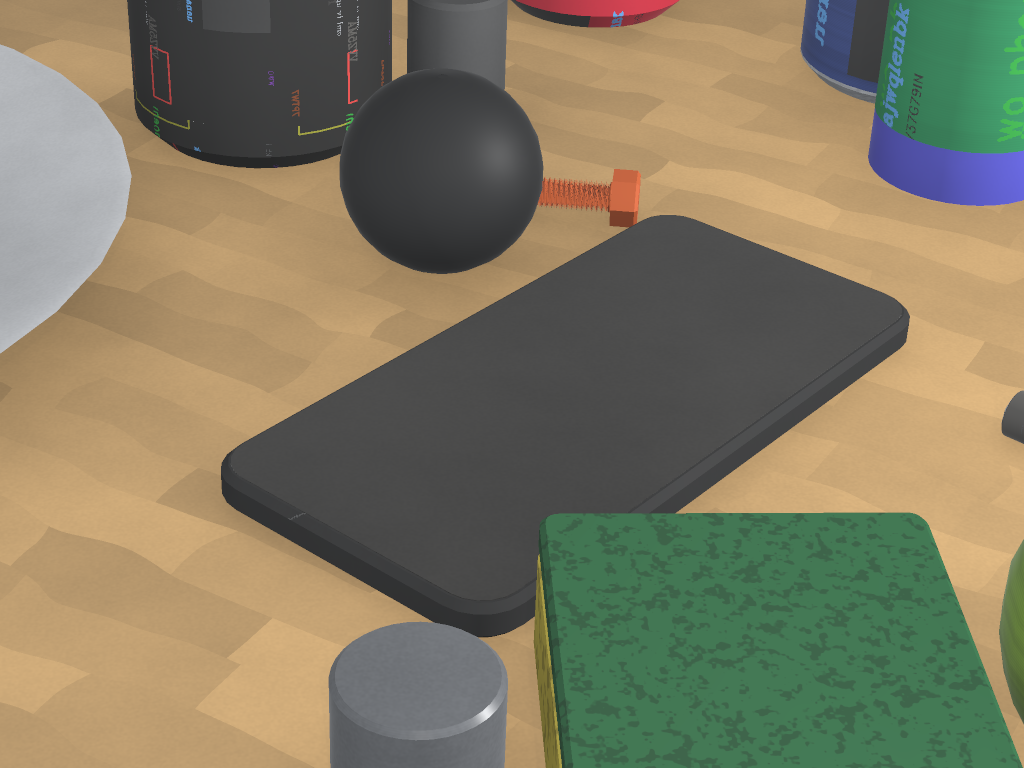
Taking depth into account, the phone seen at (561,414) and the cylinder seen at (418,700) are 11.0 cm apart.
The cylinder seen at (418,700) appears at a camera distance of 31.5 cm.
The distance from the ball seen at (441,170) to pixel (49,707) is 16.0 cm.
